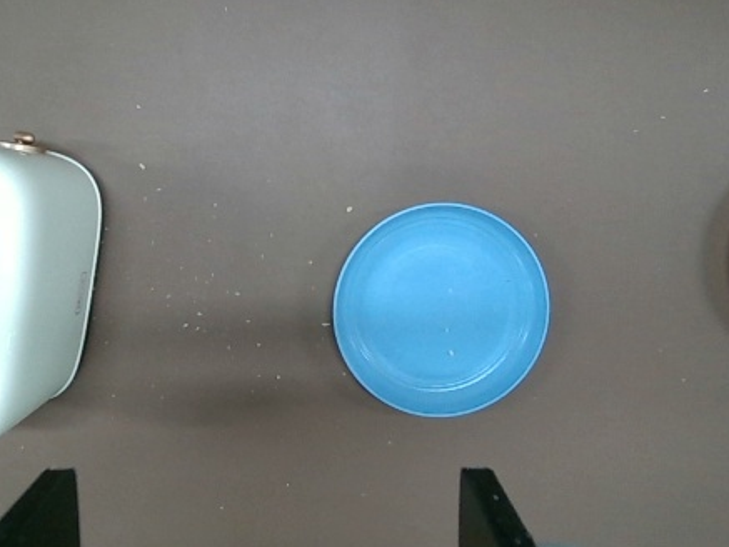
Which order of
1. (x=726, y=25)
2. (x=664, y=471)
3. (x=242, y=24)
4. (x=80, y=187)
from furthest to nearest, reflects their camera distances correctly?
(x=664, y=471) → (x=726, y=25) → (x=242, y=24) → (x=80, y=187)

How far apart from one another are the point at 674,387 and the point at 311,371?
0.35 metres

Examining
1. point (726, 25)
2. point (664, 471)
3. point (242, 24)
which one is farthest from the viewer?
point (664, 471)

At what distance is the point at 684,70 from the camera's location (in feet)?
2.01

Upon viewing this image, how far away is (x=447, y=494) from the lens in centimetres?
64.9

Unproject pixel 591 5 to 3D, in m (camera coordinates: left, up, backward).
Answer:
(-0.208, 0.247, -0.597)

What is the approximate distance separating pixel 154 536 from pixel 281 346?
0.745ft

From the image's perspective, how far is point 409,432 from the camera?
0.64 m

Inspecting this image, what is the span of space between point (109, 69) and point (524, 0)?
0.39 m

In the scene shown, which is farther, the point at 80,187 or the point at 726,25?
the point at 726,25

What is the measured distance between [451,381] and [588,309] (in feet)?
0.48

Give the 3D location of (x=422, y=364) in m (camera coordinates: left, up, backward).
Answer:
(-0.054, -0.085, -0.623)

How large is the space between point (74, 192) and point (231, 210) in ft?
0.46

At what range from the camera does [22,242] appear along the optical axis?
1.411 feet

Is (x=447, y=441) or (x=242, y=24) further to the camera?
(x=447, y=441)

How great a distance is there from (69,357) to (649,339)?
1.774 ft

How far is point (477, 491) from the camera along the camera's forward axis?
0.467ft

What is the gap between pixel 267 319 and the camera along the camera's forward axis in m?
0.61

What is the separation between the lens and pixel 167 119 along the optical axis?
57.6cm

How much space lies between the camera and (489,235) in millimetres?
608

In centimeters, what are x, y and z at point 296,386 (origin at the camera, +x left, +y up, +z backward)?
(6.6, -10.7, -62.1)

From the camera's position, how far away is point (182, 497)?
2.054 ft

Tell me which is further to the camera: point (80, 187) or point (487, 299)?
point (487, 299)
